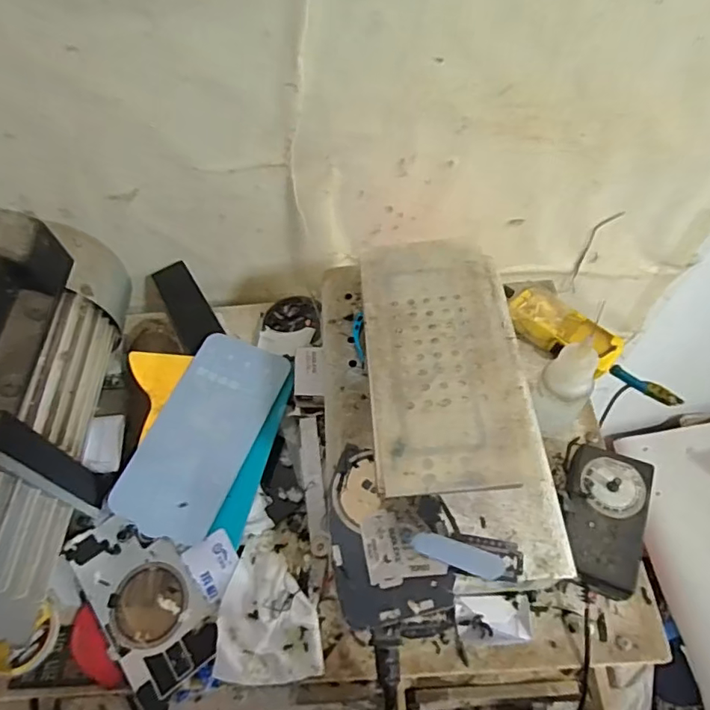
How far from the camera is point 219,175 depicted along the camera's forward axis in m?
0.466

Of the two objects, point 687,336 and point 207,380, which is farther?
point 687,336

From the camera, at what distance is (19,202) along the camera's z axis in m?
0.501

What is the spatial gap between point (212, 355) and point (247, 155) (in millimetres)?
170

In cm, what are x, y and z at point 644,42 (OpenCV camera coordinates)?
(20.8, -22.4, 38.5)

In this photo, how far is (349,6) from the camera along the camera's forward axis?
1.176 feet

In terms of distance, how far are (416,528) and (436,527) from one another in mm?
12

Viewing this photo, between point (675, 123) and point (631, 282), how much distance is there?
195mm

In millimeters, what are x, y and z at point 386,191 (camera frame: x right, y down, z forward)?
(29, -148, 484)

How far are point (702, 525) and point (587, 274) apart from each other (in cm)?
48.1

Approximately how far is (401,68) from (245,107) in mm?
123

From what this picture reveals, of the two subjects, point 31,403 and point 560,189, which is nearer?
point 31,403

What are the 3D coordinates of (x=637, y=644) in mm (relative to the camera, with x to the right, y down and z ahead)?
(178, 182, 337)

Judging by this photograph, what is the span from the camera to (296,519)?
401 millimetres

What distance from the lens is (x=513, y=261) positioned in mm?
558

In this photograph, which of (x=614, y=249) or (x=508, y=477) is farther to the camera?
(x=614, y=249)

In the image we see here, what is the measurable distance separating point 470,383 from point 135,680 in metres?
0.290

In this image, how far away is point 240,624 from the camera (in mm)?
357

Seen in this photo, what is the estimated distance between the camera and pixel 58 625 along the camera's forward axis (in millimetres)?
375

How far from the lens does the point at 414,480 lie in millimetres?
274

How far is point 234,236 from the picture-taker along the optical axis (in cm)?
52.9

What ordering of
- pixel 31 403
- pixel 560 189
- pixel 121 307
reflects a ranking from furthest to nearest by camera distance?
pixel 560 189, pixel 121 307, pixel 31 403

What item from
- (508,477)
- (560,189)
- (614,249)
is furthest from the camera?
(614,249)
